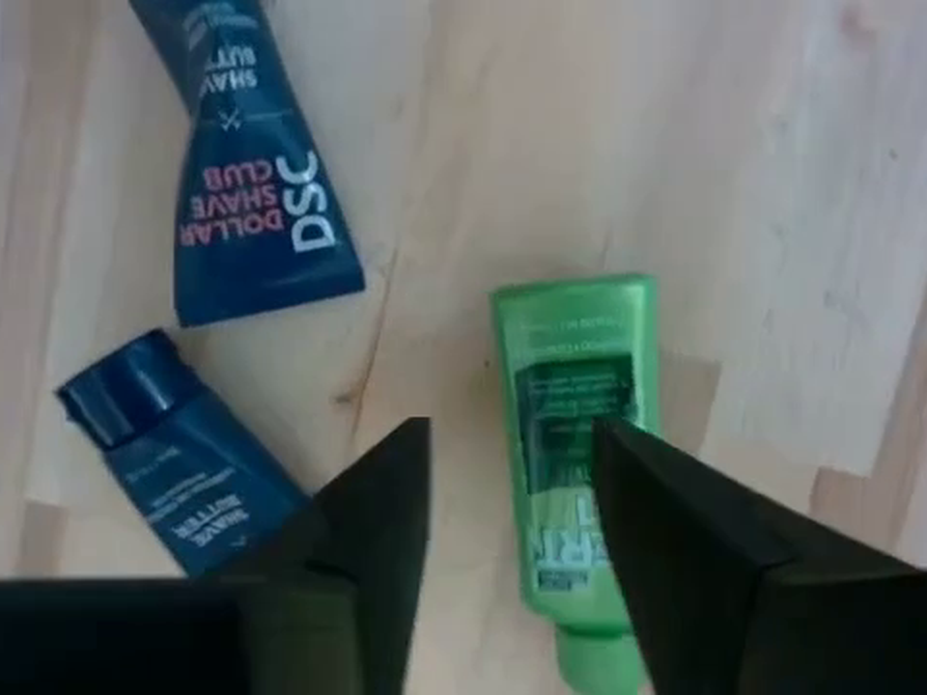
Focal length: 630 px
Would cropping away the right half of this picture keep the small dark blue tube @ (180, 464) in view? yes
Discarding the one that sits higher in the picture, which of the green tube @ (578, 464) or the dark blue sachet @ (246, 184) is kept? the green tube
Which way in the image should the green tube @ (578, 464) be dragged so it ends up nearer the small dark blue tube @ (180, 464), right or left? left
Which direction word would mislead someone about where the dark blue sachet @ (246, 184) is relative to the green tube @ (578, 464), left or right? right
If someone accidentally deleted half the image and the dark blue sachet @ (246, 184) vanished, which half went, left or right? left
